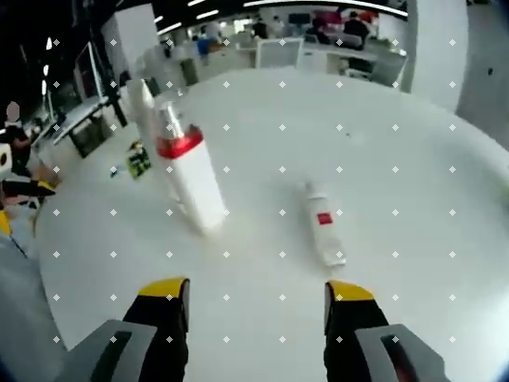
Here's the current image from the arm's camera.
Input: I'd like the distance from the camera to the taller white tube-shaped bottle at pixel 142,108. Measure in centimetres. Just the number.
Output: 14.5
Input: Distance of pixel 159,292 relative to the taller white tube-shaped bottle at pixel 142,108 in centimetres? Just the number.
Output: 15.0
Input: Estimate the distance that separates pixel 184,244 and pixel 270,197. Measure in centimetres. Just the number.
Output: 12.7
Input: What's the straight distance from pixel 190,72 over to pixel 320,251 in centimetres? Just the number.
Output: 369.5
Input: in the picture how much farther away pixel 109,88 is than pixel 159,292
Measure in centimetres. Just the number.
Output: 45.7
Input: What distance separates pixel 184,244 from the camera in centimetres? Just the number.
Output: 22.5
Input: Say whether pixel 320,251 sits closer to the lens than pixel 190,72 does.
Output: yes
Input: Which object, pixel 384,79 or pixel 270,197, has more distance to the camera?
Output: pixel 384,79
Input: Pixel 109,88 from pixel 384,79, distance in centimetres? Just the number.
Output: 206.6
